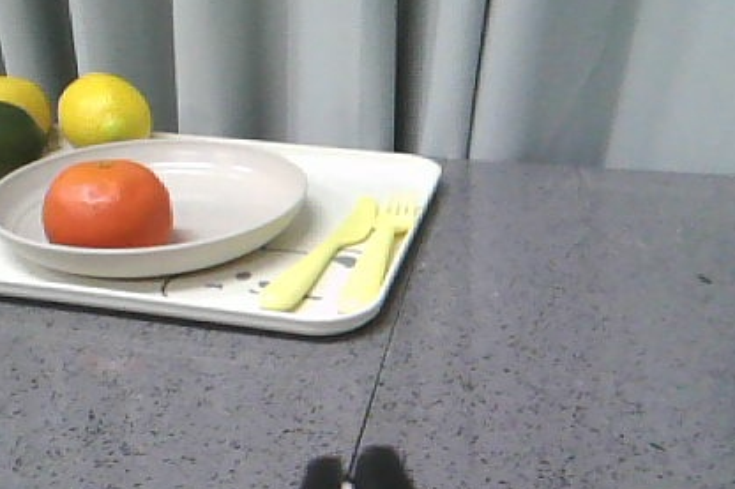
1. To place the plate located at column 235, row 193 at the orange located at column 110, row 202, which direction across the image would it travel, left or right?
Left
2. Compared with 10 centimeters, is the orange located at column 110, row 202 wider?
No
